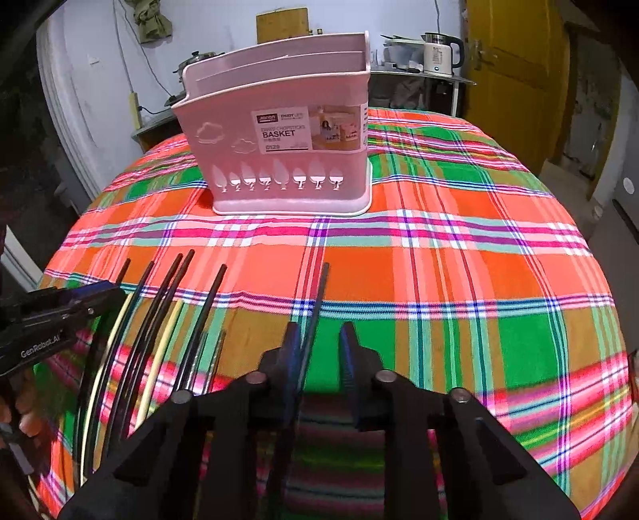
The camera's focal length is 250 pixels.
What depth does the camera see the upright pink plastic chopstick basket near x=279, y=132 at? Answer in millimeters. I'd estimate 144 millimeters.
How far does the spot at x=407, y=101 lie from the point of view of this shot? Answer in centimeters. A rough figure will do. 116 centimeters from the camera.
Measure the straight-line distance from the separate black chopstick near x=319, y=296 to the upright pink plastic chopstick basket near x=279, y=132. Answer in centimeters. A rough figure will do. Close to 11 centimeters.
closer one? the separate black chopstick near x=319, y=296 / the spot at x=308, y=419 Going with the spot at x=308, y=419.
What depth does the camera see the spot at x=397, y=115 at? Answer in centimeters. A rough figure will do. Somewhere near 37 centimeters.
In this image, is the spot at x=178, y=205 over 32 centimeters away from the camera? no
